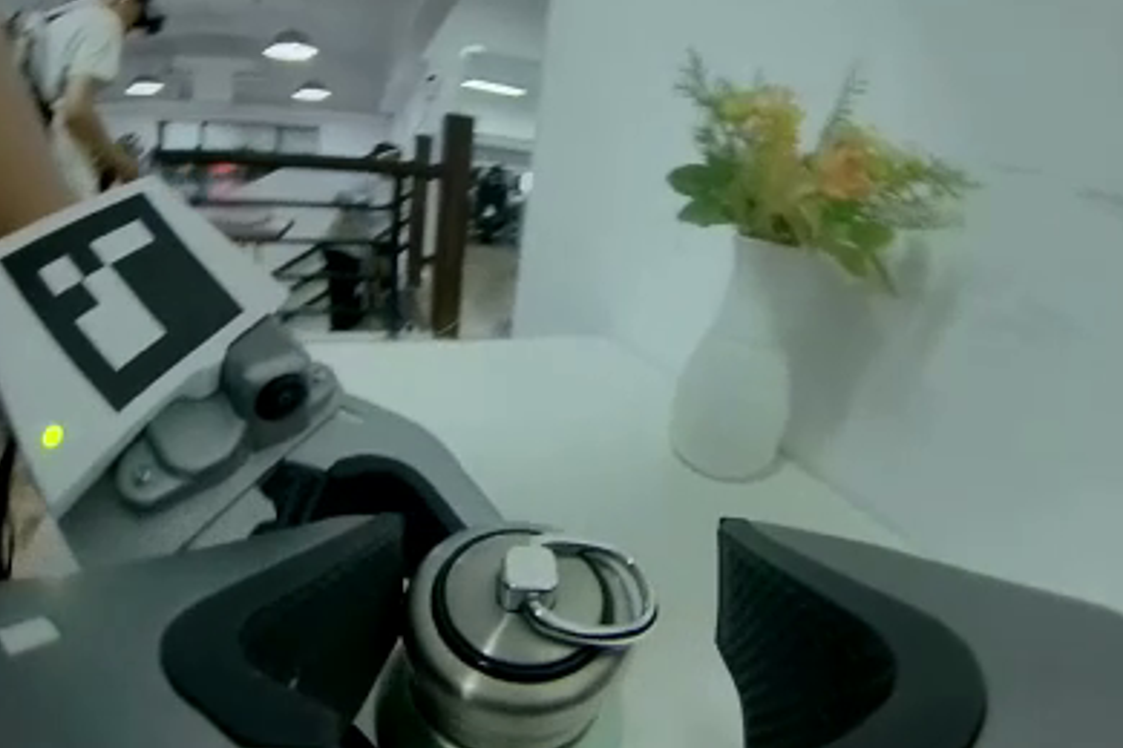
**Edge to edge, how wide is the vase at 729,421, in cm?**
8.0 cm

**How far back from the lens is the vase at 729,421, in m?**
0.334 m

